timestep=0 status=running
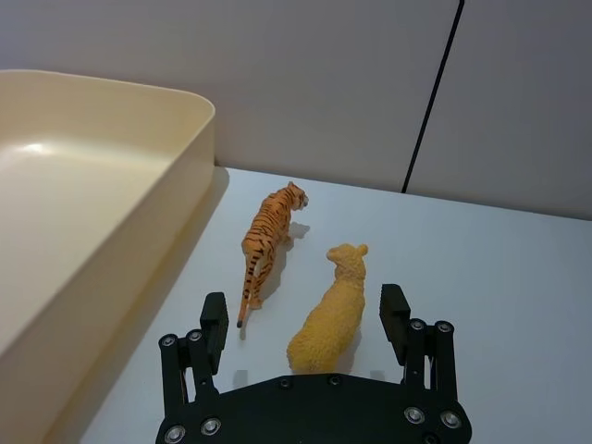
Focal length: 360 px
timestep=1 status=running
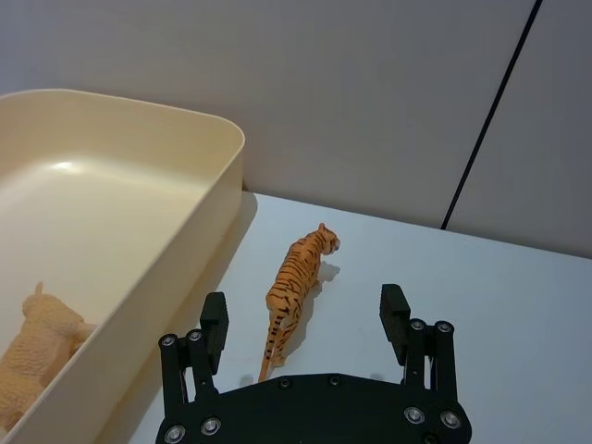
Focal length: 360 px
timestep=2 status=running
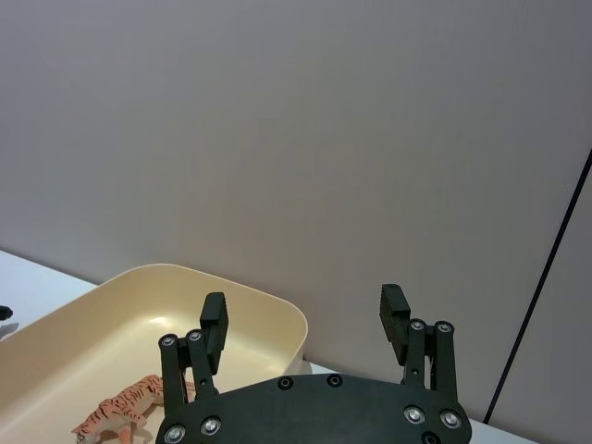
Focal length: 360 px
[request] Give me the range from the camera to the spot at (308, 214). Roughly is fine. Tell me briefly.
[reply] Roughly 39 centimeters.
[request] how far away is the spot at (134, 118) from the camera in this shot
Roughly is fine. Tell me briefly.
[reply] 42 centimeters, roughly.
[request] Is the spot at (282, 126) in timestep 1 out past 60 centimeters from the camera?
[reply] no
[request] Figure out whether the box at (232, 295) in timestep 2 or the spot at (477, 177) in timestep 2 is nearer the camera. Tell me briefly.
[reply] Should be the spot at (477, 177) in timestep 2.
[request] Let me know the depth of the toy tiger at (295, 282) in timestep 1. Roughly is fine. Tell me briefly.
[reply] I'd say 24 centimeters.
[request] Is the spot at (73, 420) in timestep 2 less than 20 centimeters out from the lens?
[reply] no
